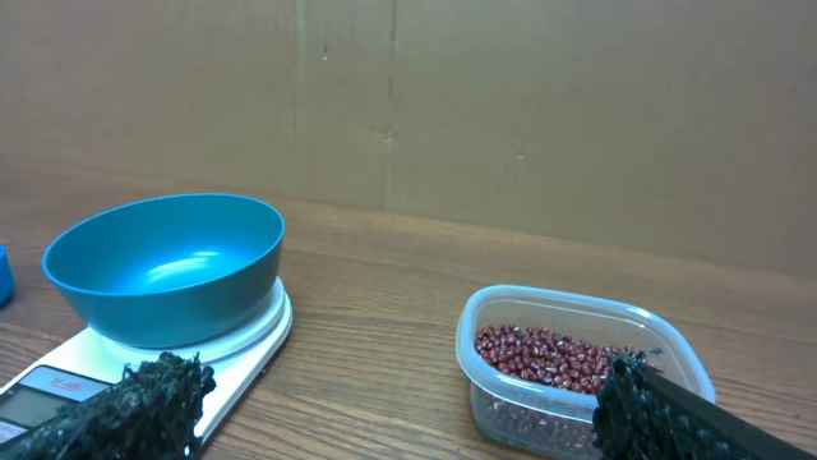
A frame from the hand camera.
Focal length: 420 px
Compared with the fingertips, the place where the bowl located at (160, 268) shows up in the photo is higher.
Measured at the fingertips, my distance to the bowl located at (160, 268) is 36.6 cm.
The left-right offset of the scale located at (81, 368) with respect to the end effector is 23.9 cm left.
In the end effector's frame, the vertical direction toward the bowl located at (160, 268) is down.
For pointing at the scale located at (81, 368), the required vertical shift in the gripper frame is down.
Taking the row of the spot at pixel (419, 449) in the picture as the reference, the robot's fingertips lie above it.
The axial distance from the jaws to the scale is 15.7 cm.
